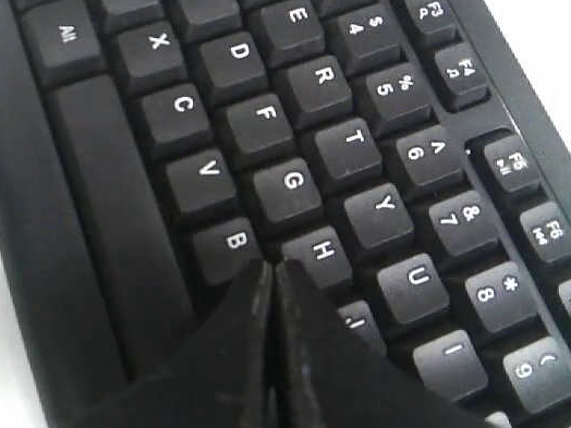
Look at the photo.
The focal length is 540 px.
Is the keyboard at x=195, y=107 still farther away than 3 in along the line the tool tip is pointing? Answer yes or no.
no
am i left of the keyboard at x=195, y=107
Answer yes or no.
no
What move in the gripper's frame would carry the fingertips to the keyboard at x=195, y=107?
left 0.8 in, up 1.7 in and forward 1.3 in
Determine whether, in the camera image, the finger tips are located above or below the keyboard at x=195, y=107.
below
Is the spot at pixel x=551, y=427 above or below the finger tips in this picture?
below
